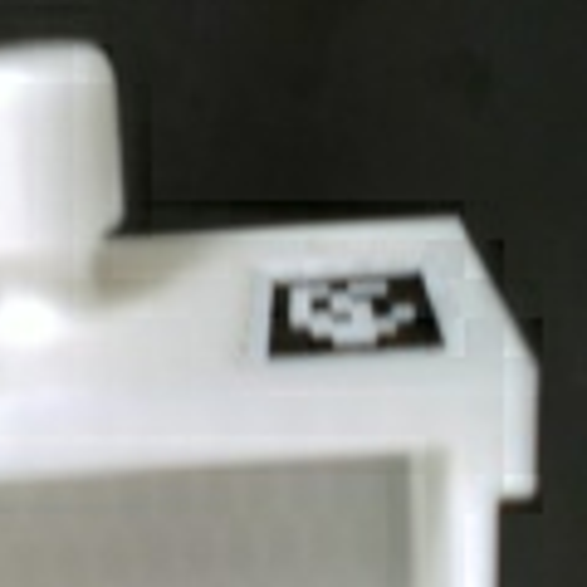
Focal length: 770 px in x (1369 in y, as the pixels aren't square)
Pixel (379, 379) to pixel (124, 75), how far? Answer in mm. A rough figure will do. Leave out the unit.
97
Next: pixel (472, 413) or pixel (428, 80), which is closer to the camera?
pixel (472, 413)
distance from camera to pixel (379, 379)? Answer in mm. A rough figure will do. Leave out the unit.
80
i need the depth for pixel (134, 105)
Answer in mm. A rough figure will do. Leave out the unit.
162
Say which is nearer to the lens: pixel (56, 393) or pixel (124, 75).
pixel (56, 393)
